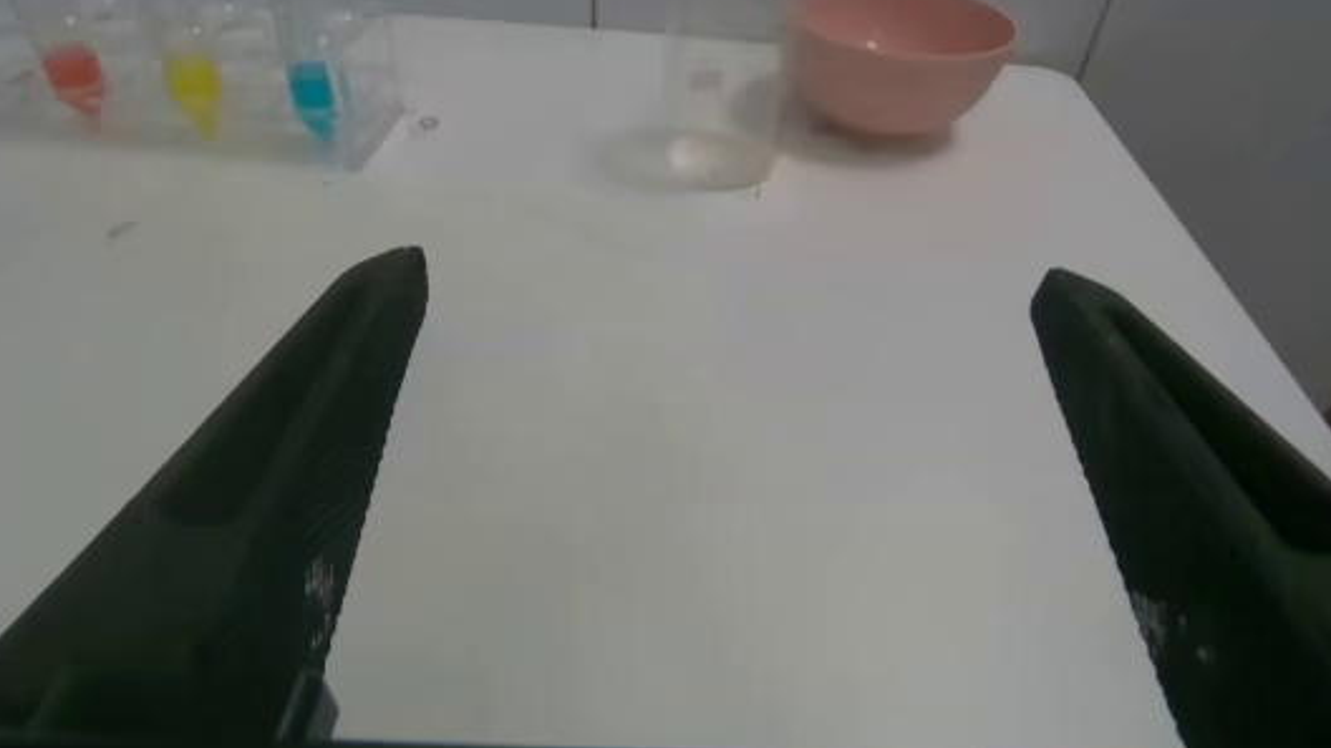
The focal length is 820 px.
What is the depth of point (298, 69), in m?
0.457
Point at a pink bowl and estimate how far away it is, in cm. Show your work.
Position in the image: (870, 74)
Edge pixels: (787, 57), (1009, 57)
Span in the image = 1009 - 787 = 222 px
Real span ≈ 13.0 cm
Distance from the camera = focal length · real span / span in the image = 820 · 13.0 / 222 = 48.0 cm
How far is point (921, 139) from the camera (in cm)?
54.2
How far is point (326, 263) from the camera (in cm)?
40.9
